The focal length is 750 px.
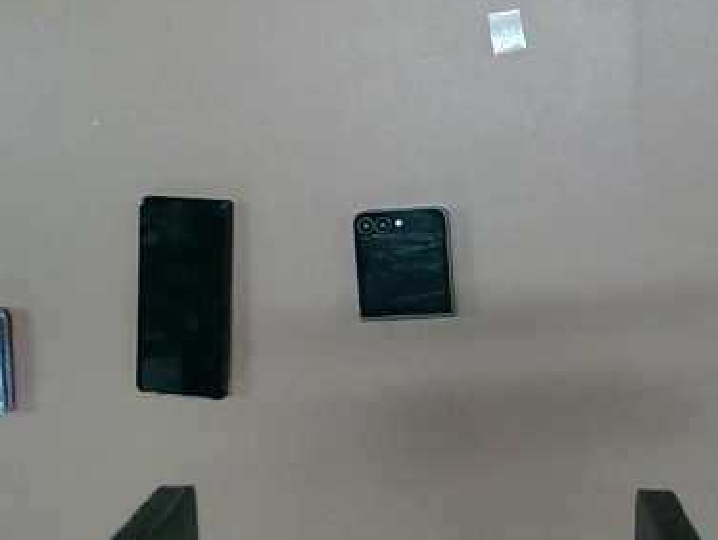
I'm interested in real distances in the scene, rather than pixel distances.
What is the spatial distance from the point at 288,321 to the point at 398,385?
0.099m

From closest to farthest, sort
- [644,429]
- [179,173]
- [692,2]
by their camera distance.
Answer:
[692,2], [644,429], [179,173]

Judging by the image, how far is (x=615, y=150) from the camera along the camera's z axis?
20.71 inches

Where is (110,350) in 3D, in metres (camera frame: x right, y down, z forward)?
(-0.198, 0.064, 0.638)

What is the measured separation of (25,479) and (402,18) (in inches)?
19.31

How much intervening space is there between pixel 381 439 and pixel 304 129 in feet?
0.818

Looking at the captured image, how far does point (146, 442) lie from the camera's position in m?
0.645

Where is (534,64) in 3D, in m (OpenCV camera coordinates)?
(0.129, -0.151, 0.528)

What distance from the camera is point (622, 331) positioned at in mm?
547

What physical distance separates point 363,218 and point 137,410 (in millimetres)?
248

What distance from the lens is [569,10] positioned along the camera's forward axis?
0.516 metres

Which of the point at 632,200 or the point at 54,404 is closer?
the point at 632,200

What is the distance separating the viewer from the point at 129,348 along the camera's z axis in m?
0.634

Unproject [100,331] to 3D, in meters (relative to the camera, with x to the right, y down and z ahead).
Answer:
(-0.205, 0.048, 0.637)

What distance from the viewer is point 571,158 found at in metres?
0.534

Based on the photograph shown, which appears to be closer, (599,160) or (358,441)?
(599,160)

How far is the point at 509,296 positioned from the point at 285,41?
257mm

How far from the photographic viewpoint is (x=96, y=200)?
0.618 m

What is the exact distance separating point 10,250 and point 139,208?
0.116 m

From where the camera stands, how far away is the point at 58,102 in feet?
2.005

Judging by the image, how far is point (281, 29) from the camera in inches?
22.20

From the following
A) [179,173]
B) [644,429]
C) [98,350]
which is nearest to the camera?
[644,429]
